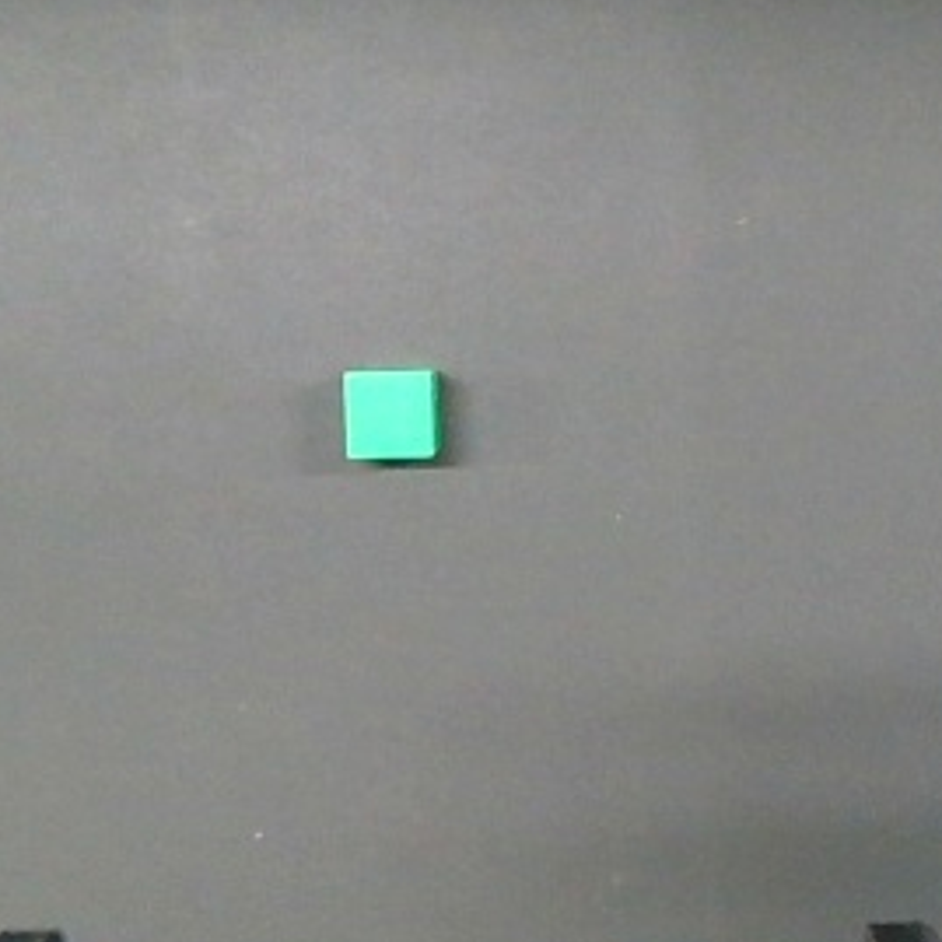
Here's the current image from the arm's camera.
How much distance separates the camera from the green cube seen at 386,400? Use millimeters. Relative to the camera, the green cube seen at 386,400 sits at a depth of 546 millimeters.
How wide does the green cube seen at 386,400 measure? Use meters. The real width of the green cube seen at 386,400 is roughly 0.04 meters.
